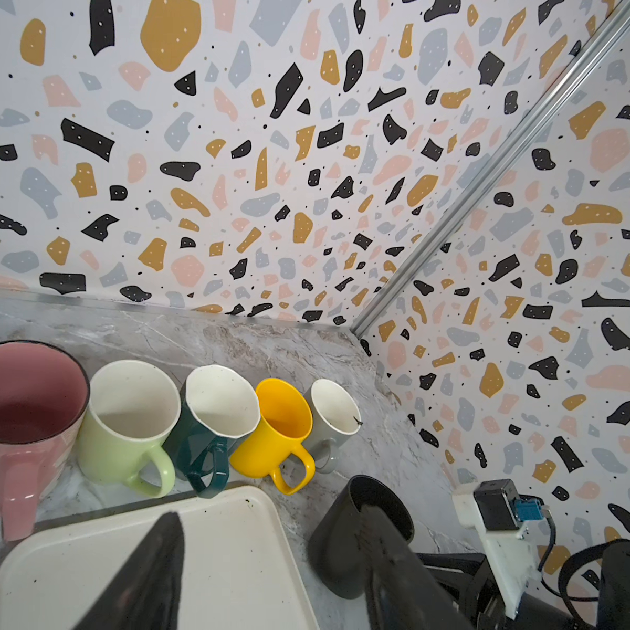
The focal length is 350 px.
Is the separation between the black mug at (334, 556) and the tool tip below 28 inches?
=> yes
how far is the red mug at (19, 388) away from the gripper tips
Tell me briefly.
=> Approximately 11.7 inches.
